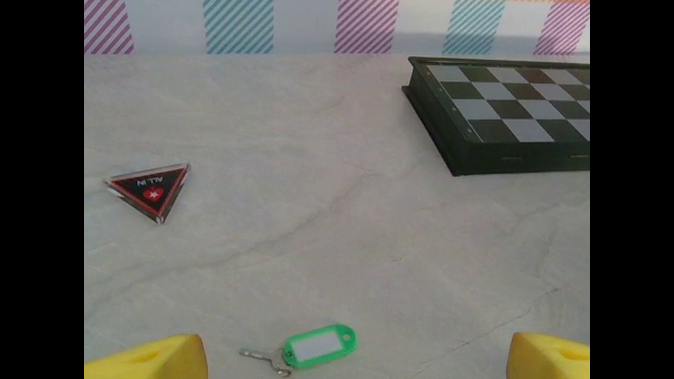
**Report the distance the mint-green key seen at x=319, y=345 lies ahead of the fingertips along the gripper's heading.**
Ignoring sideways offset, the mint-green key seen at x=319, y=345 is ahead of the fingertips along the gripper's pointing direction by 13.2 cm.

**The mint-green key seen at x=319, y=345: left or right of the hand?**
In this image, the mint-green key seen at x=319, y=345 sits on the gripper's left.

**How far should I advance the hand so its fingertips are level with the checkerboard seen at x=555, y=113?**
Projected onto the approach axis, the distance from the fingertips to the checkerboard seen at x=555, y=113 comes to 38.8 cm.

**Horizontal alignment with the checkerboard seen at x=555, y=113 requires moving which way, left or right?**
Relative to the gripper, the checkerboard seen at x=555, y=113 is on the right.

